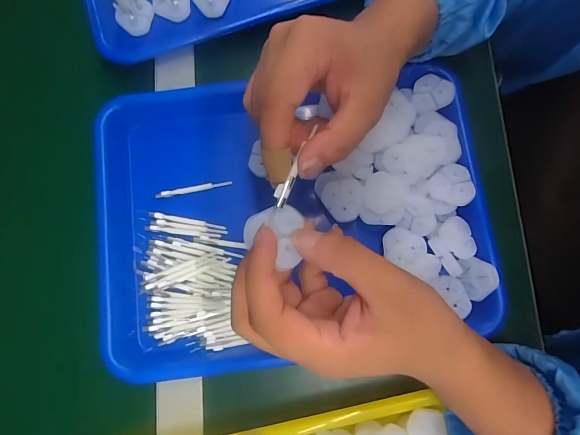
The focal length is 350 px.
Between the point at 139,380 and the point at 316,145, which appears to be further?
the point at 139,380

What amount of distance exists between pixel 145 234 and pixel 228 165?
0.099 metres

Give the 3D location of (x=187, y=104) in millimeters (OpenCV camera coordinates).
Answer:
(-95, -105, 326)

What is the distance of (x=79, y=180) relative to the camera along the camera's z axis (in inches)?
29.64

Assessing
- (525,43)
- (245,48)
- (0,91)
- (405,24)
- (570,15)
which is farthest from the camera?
(0,91)

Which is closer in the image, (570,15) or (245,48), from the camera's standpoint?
(570,15)

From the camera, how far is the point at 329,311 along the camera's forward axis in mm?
234

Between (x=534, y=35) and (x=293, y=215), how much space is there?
28.2cm

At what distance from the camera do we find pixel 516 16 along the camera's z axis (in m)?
0.311

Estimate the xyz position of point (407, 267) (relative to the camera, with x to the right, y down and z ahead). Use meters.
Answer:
(0.100, 0.043, 0.299)

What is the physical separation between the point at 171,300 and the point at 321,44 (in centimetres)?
23.4

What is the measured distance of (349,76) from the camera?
0.210 metres

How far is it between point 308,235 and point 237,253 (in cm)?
13.4

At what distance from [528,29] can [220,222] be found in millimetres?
322

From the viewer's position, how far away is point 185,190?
326 millimetres

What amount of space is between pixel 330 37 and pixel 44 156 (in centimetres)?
69.8

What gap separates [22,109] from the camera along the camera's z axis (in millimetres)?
629

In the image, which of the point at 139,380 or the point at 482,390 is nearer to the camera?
the point at 482,390

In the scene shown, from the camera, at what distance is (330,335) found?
18.5 centimetres

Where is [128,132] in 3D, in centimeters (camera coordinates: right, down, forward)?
(-14.9, -7.8, 32.6)

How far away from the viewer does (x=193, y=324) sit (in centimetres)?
29.8

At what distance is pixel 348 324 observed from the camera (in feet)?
0.622

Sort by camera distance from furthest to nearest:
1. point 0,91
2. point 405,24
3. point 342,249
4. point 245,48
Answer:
point 0,91 > point 245,48 > point 405,24 > point 342,249
